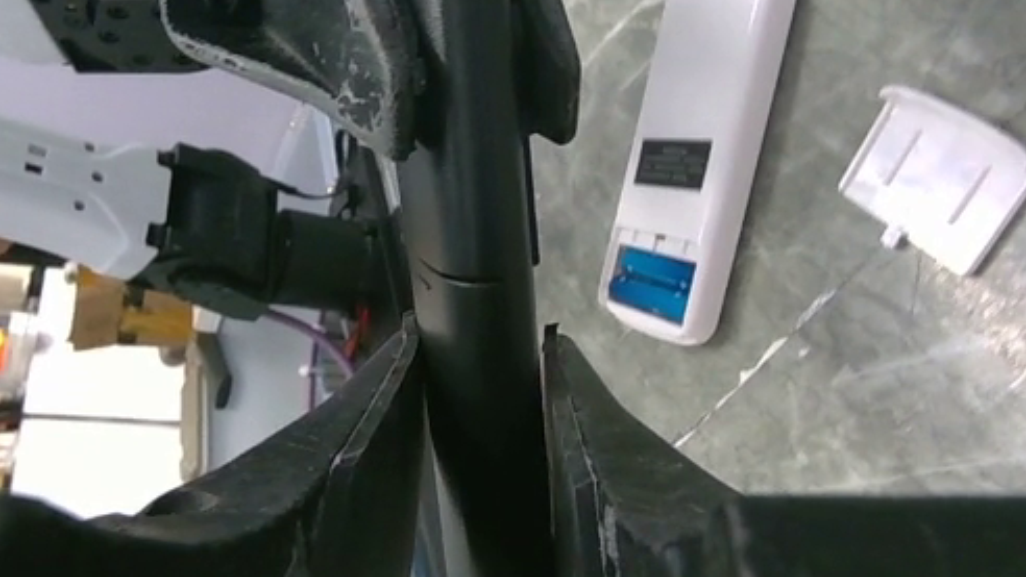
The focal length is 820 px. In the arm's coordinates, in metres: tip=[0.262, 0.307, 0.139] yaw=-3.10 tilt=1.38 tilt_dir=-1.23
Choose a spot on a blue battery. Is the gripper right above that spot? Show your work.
Blue battery: pixel (664, 286)
Going straight down, the gripper lands at: (918, 410)
Offset right in the picture ≈ -0.078 m
Offset up in the picture ≈ 0.051 m
Picture right, in the arm's axes = (cos(yaw), sin(yaw)) = (cos(-3.10), sin(-3.10)) = (-0.999, -0.042)
Picture up, in the arm's axes = (-sin(yaw), cos(yaw)) = (0.042, -0.999)
Move = offset right × picture right + offset up × picture up = -0.078 × (-0.999, -0.042) + 0.051 × (0.042, -0.999) = (0.080, -0.048) m
New position = tip + move = (0.262, 0.307) + (0.080, -0.048) = (0.342, 0.259) m
Distance to move = √(0.080² + (-0.048)²) = 0.093 m
Lined up (within 0.02 m)? 0.093 ≥ 0.02, so no
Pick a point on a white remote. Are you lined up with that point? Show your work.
White remote: pixel (722, 67)
Going straight down, the gripper lands at: (918, 410)
Offset right in the picture ≈ -0.038 m
Offset up in the picture ≈ 0.117 m
Picture right, in the arm's axes = (cos(yaw), sin(yaw)) = (cos(-3.10), sin(-3.10)) = (-0.999, -0.042)
Picture up, in the arm's axes = (-sin(yaw), cos(yaw)) = (0.042, -0.999)
Move = offset right × picture right + offset up × picture up = -0.038 × (-0.999, -0.042) + 0.117 × (0.042, -0.999) = (0.043, -0.115) m
New position = tip + move = (0.262, 0.307) + (0.043, -0.115) = (0.305, 0.192) m
Distance to move = √(0.043² + (-0.115)²) = 0.123 m
Lined up (within 0.02 m)? 0.123 ≥ 0.02, so no
